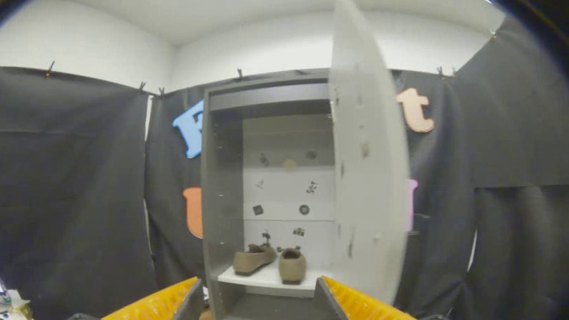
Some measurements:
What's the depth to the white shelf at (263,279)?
21.8 inches
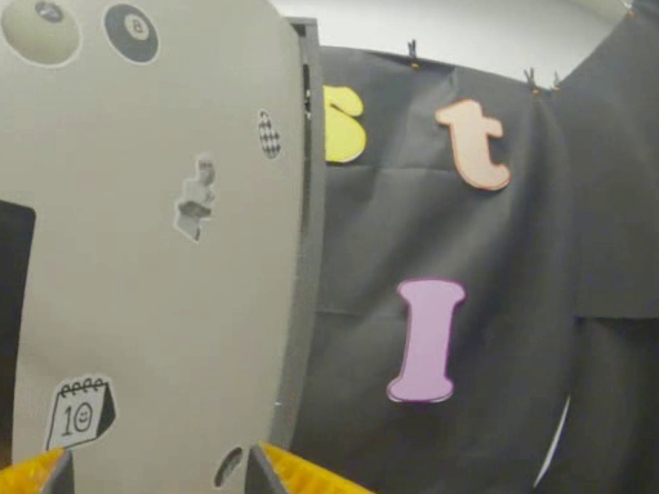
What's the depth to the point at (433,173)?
40.1 inches
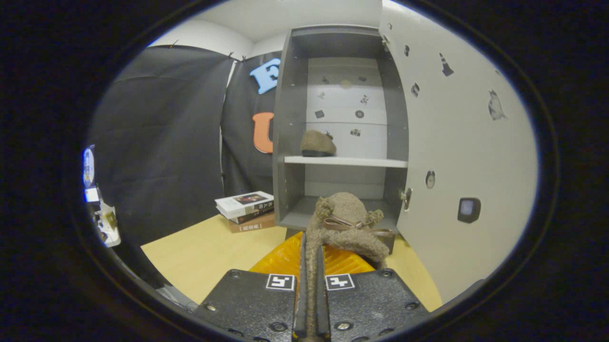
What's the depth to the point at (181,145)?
27.5 inches
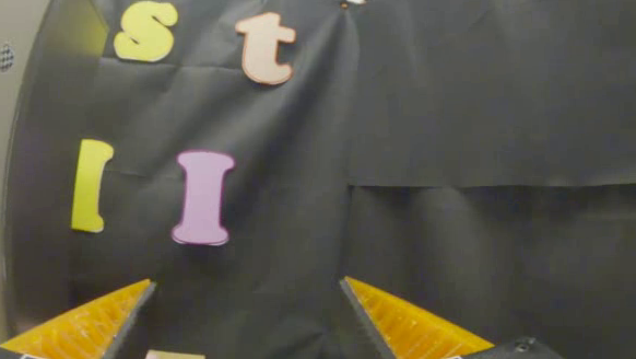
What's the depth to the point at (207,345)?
38.4 inches
